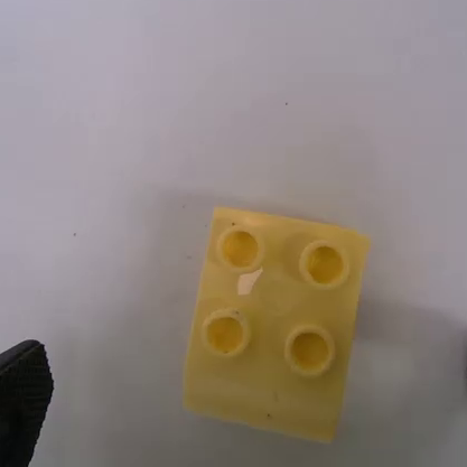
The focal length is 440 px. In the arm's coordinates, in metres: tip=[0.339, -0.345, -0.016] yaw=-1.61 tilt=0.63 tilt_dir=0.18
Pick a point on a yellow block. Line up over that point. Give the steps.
Yellow block: at (280, 281)
Spot straight below the gripper: (261, 361)
Error right in the picture ≈ 0.005 m
Error up in the picture ≈ 0.017 m
Picture right, in the arm's axes = (cos(yaw), sin(yaw)) = (cos(-1.61), sin(-1.61)) = (-0.039, -0.999)
Picture up, in the arm's axes = (-sin(yaw), cos(yaw)) = (0.999, -0.039)
Move = error right · picture right + error up · picture up = 0.005 · (-0.039, -0.999) + 0.017 · (0.999, -0.039) = (0.017, -0.006) m
Target = tip + move = (0.339, -0.345) + (0.017, -0.006) = (0.356, -0.351) m
Distance to move = √(0.017² + (-0.006)²) = 0.018 m
Already lined up (within 0.02 m)? 0.018 < 0.02, so yes
